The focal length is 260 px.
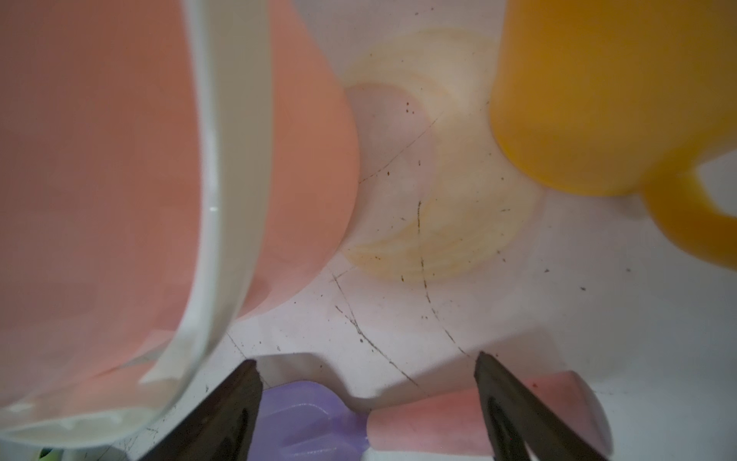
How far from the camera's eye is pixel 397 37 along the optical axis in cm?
17.2

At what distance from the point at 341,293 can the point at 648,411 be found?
5.92 inches

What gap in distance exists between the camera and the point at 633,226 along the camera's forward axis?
0.12 meters

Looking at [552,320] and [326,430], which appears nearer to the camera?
[552,320]

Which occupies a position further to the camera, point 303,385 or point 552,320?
point 303,385

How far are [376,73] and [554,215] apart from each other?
134mm

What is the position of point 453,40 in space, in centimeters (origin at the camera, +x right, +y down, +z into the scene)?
(5.5, -10.6, 15.8)

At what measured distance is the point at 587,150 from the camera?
0.297ft

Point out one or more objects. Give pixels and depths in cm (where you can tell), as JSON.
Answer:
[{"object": "pink handle", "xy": [423, 423], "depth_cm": 12.2}, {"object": "yellow watering can", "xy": [598, 100]}]

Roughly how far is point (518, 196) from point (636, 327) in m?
0.07

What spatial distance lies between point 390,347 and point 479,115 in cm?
13.5

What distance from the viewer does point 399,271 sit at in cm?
15.4

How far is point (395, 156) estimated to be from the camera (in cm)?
16.3

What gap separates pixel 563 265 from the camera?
12.5 cm

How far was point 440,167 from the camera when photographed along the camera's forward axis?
0.15m

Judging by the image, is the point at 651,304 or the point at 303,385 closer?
the point at 651,304

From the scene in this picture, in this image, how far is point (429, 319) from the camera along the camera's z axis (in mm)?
145

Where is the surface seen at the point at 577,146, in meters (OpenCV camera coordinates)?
(0.076, -0.026, 0.092)
